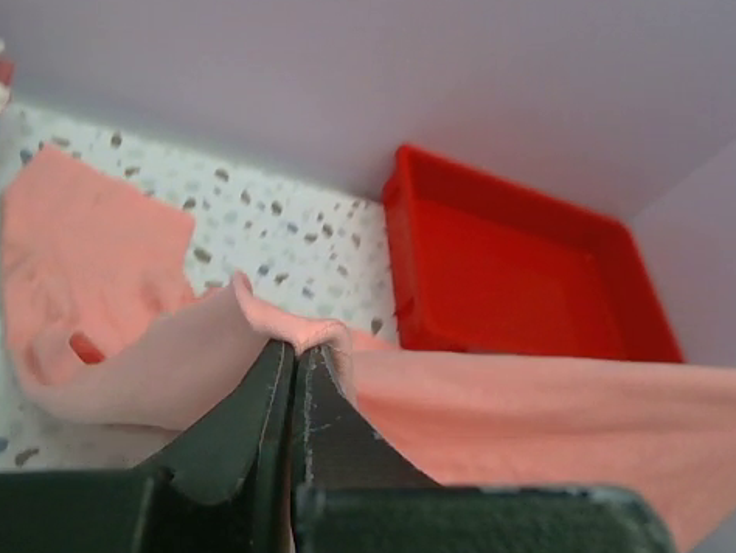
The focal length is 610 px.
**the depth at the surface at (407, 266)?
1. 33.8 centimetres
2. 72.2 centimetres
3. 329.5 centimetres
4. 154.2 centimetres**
2.

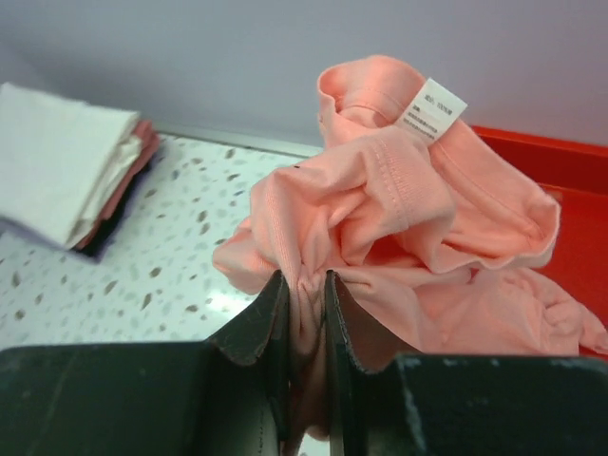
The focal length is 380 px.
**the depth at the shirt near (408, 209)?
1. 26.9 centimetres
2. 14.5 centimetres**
2.

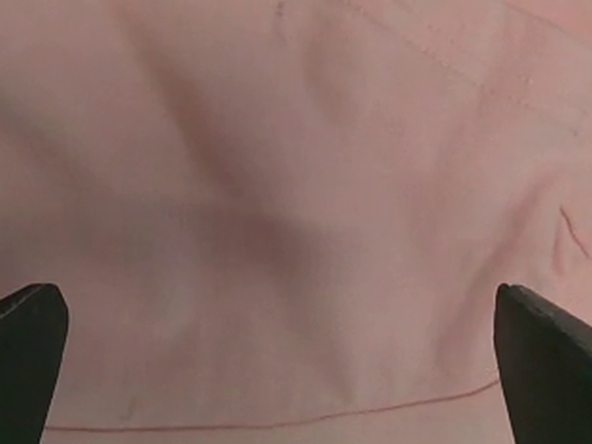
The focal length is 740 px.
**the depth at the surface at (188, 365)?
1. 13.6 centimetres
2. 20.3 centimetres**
2.

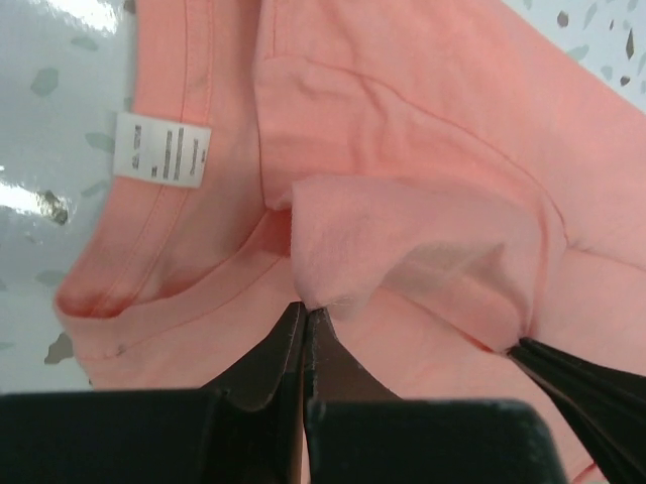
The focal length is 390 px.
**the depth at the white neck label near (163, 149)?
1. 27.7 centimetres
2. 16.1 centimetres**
2.

